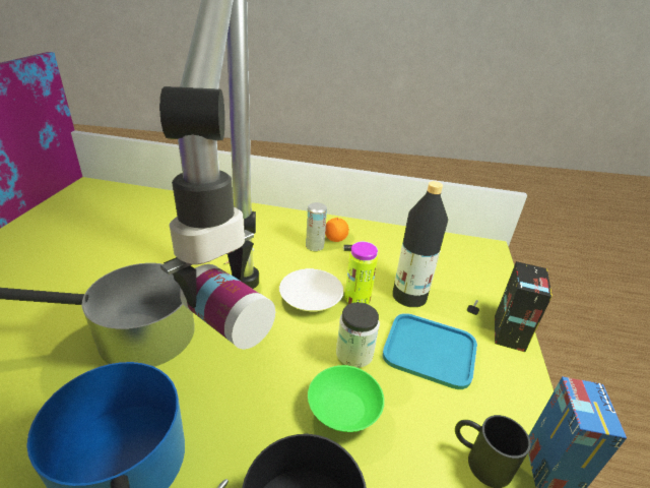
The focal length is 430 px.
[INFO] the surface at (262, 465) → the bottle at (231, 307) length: 28.3 cm
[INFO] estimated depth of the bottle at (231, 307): 50.1 cm
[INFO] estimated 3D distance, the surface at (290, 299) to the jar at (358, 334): 25.4 cm
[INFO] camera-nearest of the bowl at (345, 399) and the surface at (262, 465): the surface at (262, 465)
